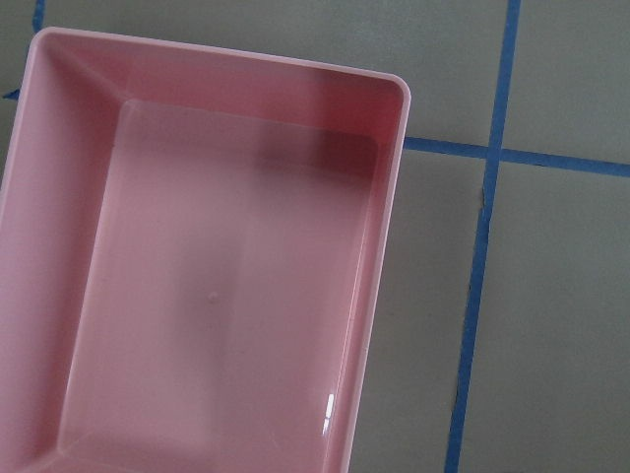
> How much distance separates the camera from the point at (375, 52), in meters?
0.379 m
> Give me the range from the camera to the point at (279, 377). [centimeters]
36.7 cm
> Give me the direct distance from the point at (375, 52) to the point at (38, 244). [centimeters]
29.8 cm
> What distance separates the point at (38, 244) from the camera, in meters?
0.322 m
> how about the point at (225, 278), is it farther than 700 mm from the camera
No
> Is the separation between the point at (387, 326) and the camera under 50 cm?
Yes
